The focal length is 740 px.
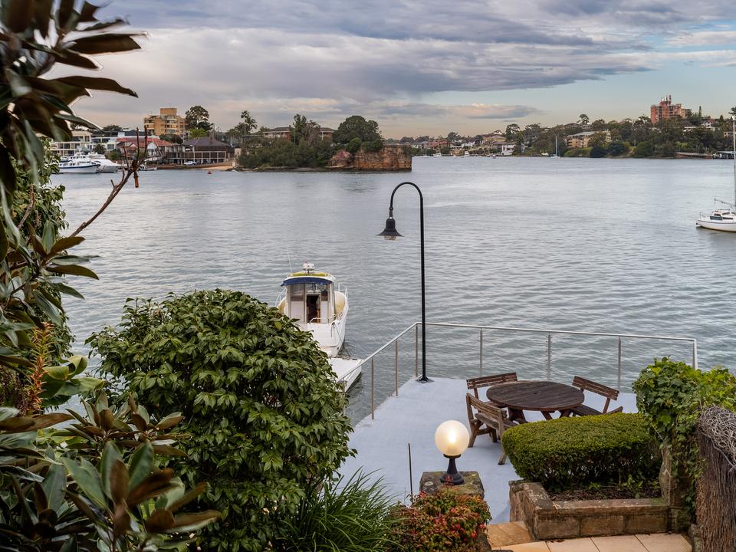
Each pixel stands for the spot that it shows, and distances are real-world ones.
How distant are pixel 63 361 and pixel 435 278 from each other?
3556 centimetres

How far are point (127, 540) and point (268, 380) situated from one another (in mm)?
3315

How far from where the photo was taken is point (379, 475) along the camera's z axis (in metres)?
8.78

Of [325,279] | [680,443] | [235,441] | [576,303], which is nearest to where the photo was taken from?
[235,441]

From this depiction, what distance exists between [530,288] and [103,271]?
72.8 ft

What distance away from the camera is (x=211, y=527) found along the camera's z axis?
4681mm

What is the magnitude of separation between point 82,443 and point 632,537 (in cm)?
571

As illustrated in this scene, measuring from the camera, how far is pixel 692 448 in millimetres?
6209

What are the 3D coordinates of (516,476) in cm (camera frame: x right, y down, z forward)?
(180, 243, 891)

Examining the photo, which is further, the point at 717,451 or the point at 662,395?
the point at 662,395

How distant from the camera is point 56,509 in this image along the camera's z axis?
1.94 m

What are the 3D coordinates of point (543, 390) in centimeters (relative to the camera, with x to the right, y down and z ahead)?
(243, 159, 1021)

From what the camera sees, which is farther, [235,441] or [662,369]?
[662,369]

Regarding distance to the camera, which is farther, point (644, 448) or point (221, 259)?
point (221, 259)

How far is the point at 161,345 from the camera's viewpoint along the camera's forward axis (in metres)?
5.02

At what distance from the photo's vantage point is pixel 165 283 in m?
35.8

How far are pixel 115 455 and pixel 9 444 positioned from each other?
1.51ft

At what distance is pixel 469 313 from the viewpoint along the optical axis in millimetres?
29966

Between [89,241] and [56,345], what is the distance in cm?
4499

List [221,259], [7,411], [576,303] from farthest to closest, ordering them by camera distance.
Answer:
[221,259] > [576,303] > [7,411]

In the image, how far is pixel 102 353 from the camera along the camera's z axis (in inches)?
213

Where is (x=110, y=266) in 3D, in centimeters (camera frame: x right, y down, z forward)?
(-1414, -53, 4090)

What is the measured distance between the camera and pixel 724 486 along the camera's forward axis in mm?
5096
